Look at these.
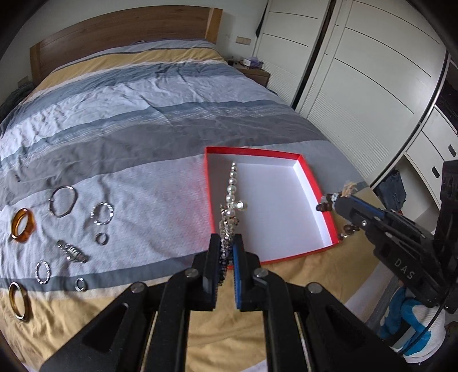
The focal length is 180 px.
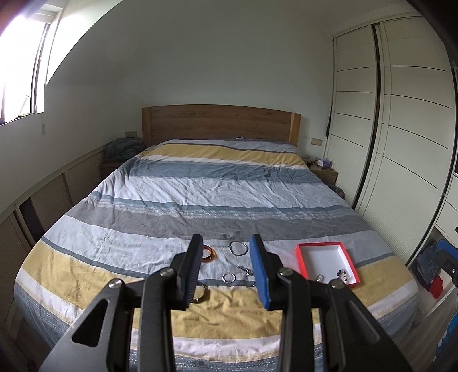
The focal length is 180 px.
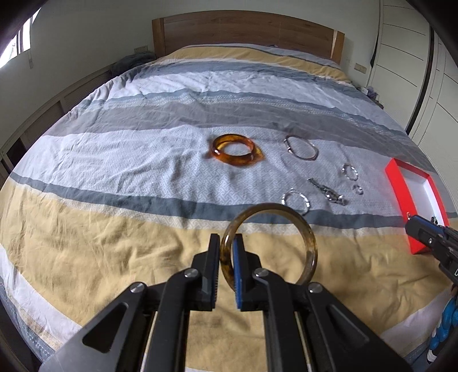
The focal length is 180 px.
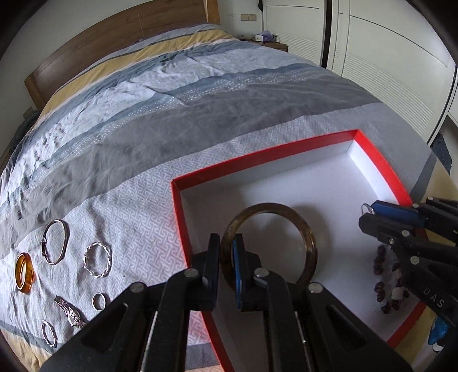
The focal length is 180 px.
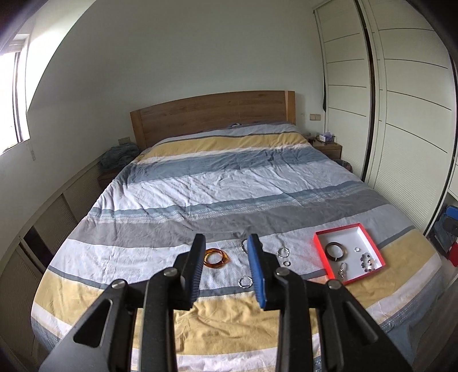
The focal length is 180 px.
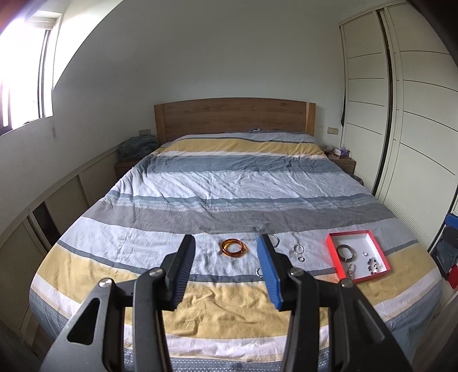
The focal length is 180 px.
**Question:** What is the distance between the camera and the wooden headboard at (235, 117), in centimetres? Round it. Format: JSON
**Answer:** {"answer_cm": 180}

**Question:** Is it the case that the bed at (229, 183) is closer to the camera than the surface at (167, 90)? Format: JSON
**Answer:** {"answer": true}

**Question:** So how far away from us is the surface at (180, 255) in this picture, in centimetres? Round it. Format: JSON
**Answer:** {"answer_cm": 9}

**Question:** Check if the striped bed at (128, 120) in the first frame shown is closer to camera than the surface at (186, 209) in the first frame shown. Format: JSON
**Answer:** {"answer": false}

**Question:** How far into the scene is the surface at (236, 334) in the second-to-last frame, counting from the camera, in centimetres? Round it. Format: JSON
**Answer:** {"answer_cm": 30}

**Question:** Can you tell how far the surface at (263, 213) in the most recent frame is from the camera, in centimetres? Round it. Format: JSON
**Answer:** {"answer_cm": 73}

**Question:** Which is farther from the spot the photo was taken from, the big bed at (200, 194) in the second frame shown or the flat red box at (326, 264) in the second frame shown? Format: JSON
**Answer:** {"answer": "big bed"}

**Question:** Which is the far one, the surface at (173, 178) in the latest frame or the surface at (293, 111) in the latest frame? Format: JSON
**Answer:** {"answer": "surface at (293, 111) in the latest frame"}

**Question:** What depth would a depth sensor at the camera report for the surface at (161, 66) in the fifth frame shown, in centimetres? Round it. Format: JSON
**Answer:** {"answer_cm": 144}

